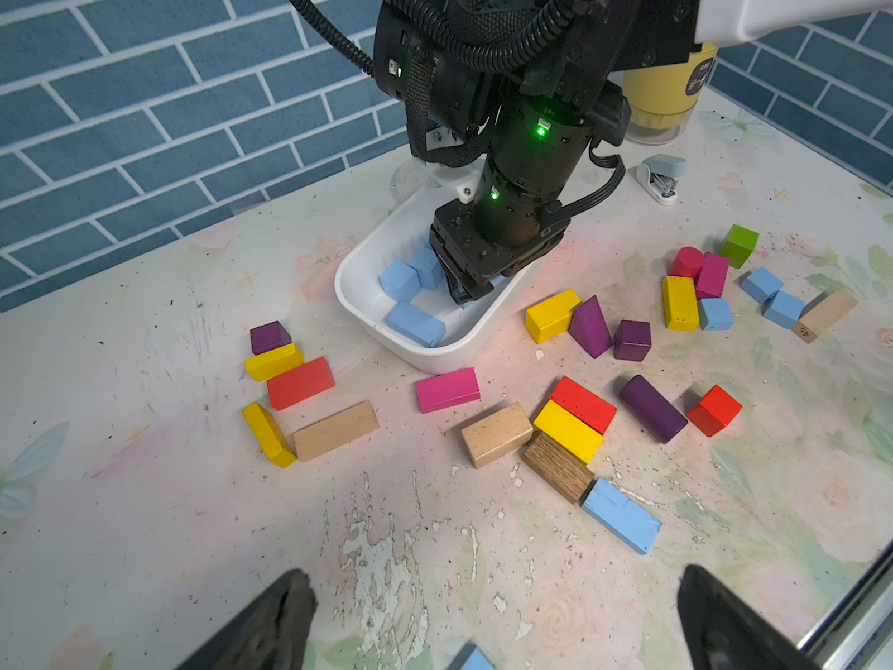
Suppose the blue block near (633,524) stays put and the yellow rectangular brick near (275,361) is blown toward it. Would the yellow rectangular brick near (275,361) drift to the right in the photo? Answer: Yes
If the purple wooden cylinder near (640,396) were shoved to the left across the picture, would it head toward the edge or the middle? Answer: The middle
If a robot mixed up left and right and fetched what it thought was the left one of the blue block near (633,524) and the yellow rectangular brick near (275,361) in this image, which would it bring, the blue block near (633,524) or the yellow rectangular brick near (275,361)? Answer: The blue block
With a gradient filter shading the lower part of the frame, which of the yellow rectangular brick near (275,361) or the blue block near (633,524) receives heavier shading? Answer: The blue block
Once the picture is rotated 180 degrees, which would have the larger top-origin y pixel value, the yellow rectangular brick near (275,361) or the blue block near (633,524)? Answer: The yellow rectangular brick
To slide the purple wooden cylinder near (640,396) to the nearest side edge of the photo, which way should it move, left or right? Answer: Right
